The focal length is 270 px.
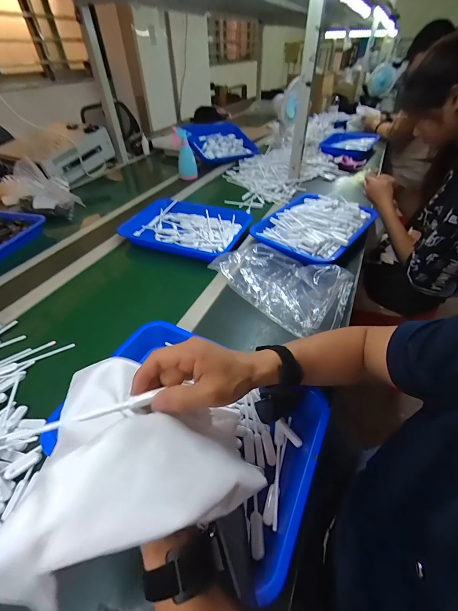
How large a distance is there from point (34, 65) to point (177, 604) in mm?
2813

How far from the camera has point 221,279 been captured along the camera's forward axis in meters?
0.642

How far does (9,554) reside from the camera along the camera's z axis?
0.552 ft

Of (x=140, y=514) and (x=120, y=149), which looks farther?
(x=120, y=149)

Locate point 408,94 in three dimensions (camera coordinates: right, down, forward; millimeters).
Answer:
(487, -572, 720)

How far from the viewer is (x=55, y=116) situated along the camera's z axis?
1667 mm

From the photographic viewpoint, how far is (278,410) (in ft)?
1.216

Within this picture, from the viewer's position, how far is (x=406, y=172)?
1.788 m

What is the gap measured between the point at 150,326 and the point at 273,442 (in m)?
0.296

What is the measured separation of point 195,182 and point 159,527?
4.139 feet

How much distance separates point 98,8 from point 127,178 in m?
1.272

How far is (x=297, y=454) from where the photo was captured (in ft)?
1.262

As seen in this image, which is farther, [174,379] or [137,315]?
[137,315]

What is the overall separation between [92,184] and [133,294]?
29.83 inches

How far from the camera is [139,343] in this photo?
0.506 metres

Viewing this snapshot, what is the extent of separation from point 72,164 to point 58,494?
4.291 feet

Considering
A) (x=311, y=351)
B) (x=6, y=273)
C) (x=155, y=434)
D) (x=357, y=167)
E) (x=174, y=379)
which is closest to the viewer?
(x=155, y=434)

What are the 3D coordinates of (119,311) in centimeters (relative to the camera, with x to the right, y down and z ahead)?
(-32.4, 1.6, 78.4)

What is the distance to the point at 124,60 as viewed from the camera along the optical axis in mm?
2006

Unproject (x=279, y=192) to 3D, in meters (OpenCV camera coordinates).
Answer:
(0.201, -0.450, 1.058)

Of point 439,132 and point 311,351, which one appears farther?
point 439,132

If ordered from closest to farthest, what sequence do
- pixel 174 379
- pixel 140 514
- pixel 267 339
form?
pixel 140 514
pixel 174 379
pixel 267 339

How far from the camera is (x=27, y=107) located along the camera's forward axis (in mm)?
1581
